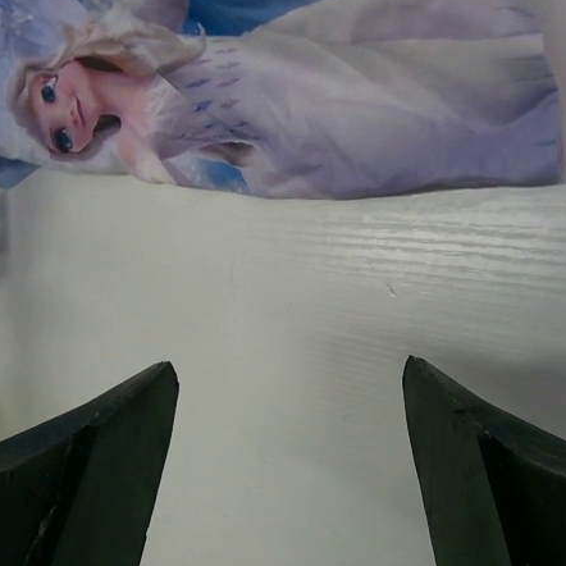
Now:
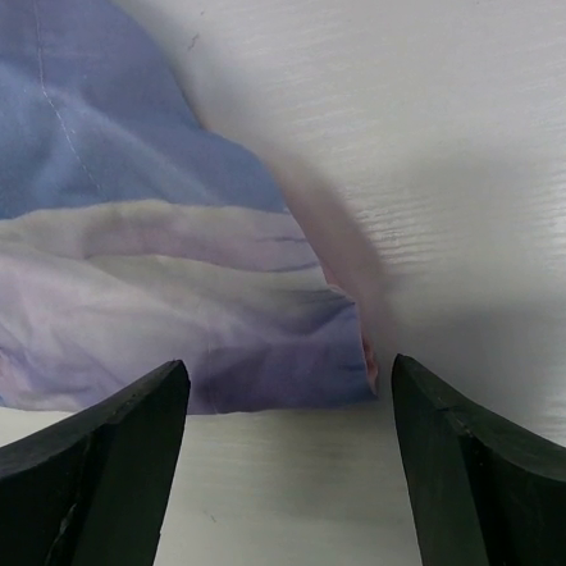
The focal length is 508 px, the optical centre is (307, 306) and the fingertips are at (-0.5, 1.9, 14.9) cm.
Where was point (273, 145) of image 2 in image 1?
out of view
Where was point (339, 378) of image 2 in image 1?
[534, 155]
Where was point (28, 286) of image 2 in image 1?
[294, 84]
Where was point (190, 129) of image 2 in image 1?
out of view
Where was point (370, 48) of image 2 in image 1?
out of view
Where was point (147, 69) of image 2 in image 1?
out of view
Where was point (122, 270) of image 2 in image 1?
[372, 63]
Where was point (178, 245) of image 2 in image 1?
[428, 25]
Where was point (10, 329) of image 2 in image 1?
[275, 112]
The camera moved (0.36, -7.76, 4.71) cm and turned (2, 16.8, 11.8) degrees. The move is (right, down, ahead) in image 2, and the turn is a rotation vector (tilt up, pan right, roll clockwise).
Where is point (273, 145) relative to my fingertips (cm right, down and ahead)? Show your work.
In image 1: out of view, so can't triangulate
Estimated depth ≈ 14.8 cm
Right of the camera = (x − centre x) × depth ÷ focal length = (273 − 307) × 14.8 ÷ 508 = -1.0 cm
Down from the camera = (y − centre y) × depth ÷ focal length = (145 − 306) × 14.8 ÷ 508 = -4.7 cm
From the fingertips = (right, down, depth) − fingertips = (-1.0, -4.7, 14.8) − (-0.5, 1.9, 14.9) = (-0.5, -6.6, -0.1) cm
Between the fingers? no
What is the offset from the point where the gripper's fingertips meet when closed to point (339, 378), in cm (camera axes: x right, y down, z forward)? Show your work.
In image 1: (534, 155)
Lens distortion: small
With the camera's turn undone = (534, 155) rotated by (-2, -16.8, -11.8) degrees = (341, 159)
Shift in y = 159 − 378 = -219 px
Pixels from centre = 159 − 306 = -147 px
Depth = (focal length × move down − pixels from centre × move ahead) ÷ shift = (508 × (-7.76) − (-147) × 4.71) ÷ (-219) = (-3942.08 − (-692.37)) ÷ (-219) = -3249.71 ÷ (-219) = 14.8 cm
Right of the camera = (x − centre x) × depth ÷ focal length = (339 − 307) × 14.8 ÷ 508 = 0.9 cm
Down from the camera = (y − centre y) × depth ÷ focal length = (378 − 306) × 14.8 ÷ 508 = 2.1 cm
From the fingertips = (right, down, depth) − fingertips = (0.9, 2.1, 14.8) − (-0.5, 1.9, 14.9) = (1.4, 0.2, -0.1) cm
Between the fingers? yes
